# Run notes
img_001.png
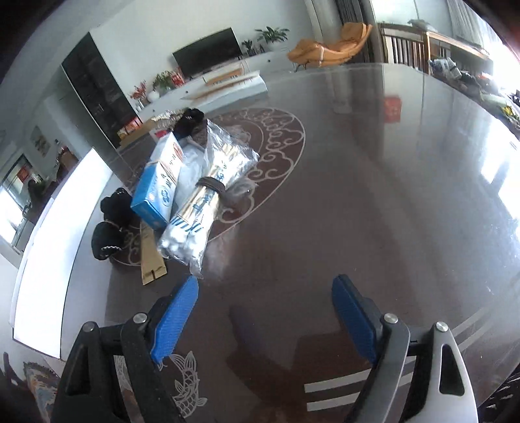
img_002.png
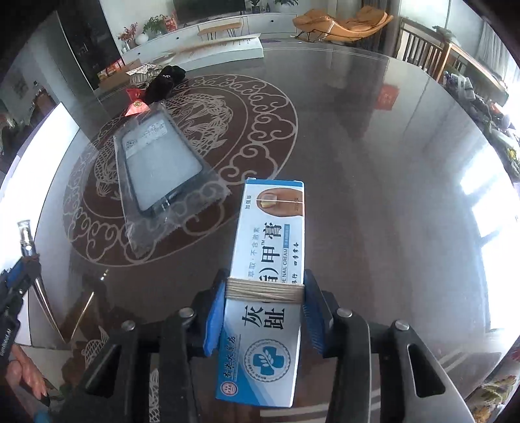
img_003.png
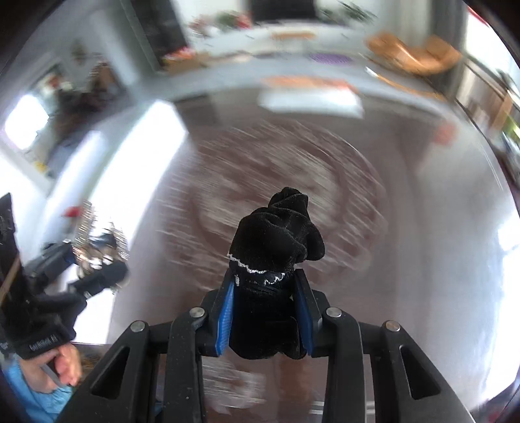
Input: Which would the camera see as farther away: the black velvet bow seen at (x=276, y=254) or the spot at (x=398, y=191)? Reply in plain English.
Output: The spot at (x=398, y=191) is more distant.
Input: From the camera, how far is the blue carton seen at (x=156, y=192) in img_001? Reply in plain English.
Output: The depth is 0.190 m.
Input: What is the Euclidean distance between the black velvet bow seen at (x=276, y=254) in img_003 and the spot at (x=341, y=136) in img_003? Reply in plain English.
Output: It comes to 0.345 m.
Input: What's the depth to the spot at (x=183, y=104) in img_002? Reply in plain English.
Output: About 0.249 m from the camera.
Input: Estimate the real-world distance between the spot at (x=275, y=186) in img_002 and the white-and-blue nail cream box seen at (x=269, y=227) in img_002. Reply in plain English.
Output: 0.031 m
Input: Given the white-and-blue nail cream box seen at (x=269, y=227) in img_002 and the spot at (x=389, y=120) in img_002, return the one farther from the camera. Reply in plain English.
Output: The spot at (x=389, y=120) in img_002 is the more distant one.
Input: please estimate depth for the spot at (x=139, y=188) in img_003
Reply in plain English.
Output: 0.388 m, roughly.
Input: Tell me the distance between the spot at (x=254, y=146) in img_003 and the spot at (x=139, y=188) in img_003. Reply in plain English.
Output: About 0.272 m, straight-line.
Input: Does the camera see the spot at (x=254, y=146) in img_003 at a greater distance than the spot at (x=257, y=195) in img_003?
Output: yes
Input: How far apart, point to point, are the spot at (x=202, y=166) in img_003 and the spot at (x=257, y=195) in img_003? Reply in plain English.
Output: It comes to 0.138 m.
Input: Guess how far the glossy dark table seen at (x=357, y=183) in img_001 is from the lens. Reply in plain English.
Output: 0.161 m from the camera.
